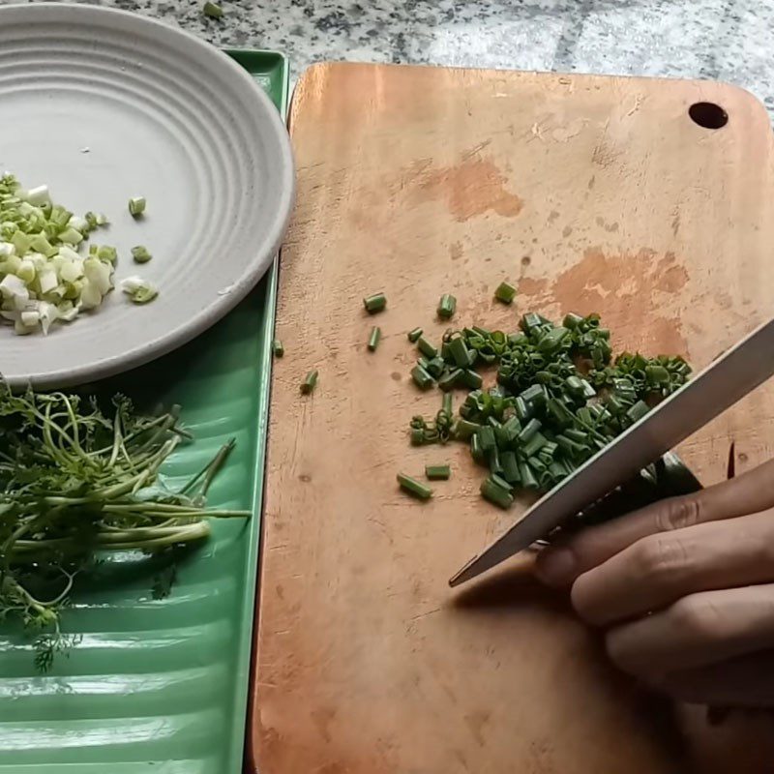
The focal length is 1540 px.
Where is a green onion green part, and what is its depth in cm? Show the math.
Pixel: (538, 397)
Opposite edges: (412, 420), (687, 377)
Size in the image = sqrt((687 - 412)**2 + (420 - 377)**2) = 278 px
True size ~ 12.5 cm
Distance from the camera = focal length * true size / size in the image = 1540 * 12.5 / 278 = 69.2 cm
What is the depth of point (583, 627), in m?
0.63
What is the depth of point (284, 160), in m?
0.73
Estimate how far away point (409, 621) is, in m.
0.63
